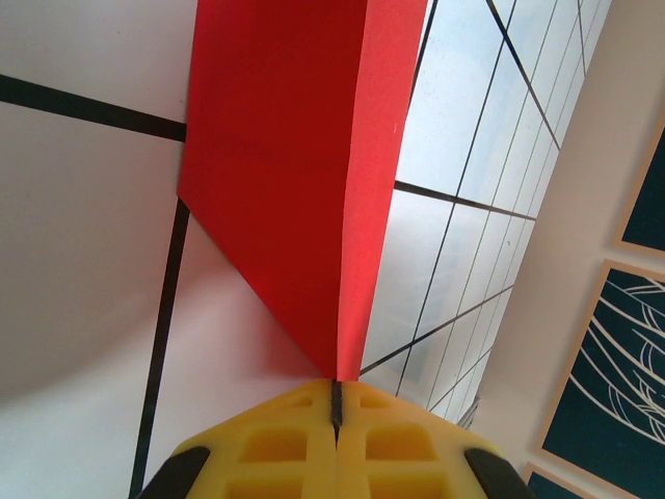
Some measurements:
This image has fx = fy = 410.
Looking from the camera, how much further away is the spot at (215, 405) than the spot at (241, 83)?
[A] 0.9in
[B] 3.4in
[C] 1.7in
[D] 6.6in

[C] 1.7in

Find the depth of the spot at (405, 428).
[A] 5.1in
[B] 2.8in

[B] 2.8in

Give the depth of the spot at (295, 100) relative to the camera.
[A] 5.6in
[B] 3.4in

[B] 3.4in

Taking 42in as the threshold, is the spot at (648, 78) beyond it from the camera?
[A] Yes
[B] No

[B] No

How far from the spot at (62, 310) is the spot at (241, 83)?
[A] 2.3in
[B] 10.0in
[C] 4.8in

[A] 2.3in

How long would a straight line from the spot at (295, 100) to the spot at (168, 40) be?

1.1in

6.9in — is the spot at (168, 40) closer than that to the camera?
[A] Yes
[B] No

[A] Yes

